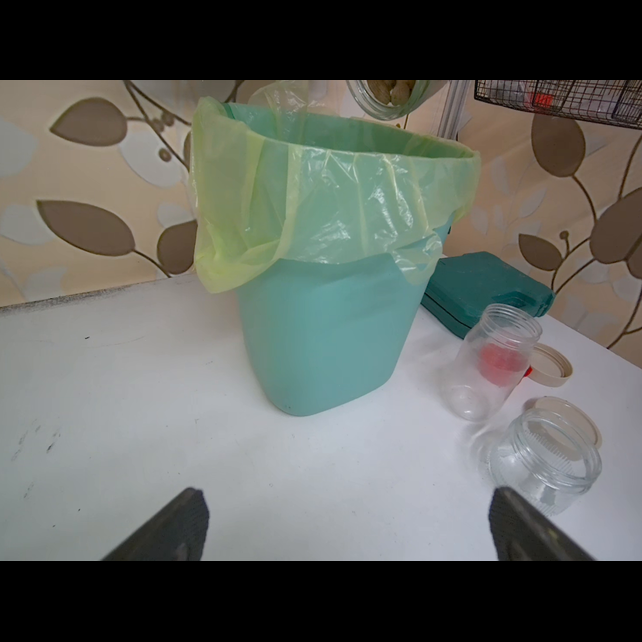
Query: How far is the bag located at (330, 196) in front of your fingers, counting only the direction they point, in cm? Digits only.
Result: 13.0
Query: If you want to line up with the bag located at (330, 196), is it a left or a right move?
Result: left
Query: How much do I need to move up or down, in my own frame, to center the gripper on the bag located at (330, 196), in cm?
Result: up 8.1
